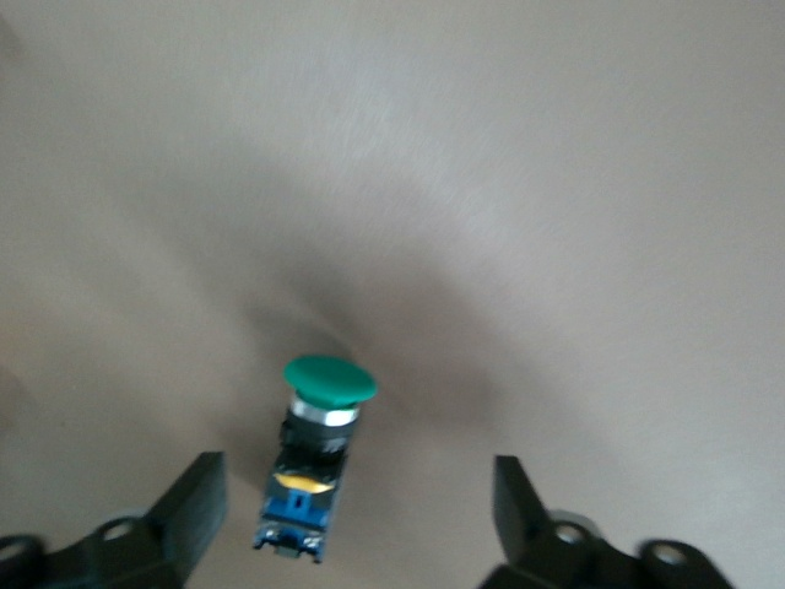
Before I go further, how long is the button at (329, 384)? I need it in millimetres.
40 millimetres
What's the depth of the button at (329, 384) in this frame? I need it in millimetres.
197 millimetres
